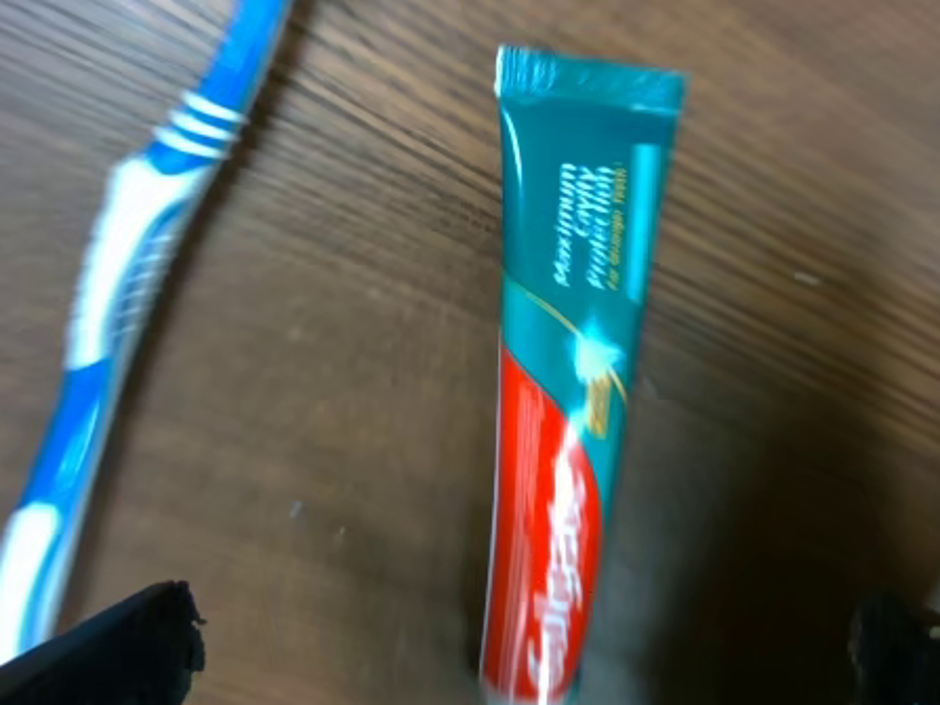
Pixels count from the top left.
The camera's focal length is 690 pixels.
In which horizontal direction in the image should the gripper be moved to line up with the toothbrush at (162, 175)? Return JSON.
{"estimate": "left"}
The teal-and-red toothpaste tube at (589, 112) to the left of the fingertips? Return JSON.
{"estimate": false}
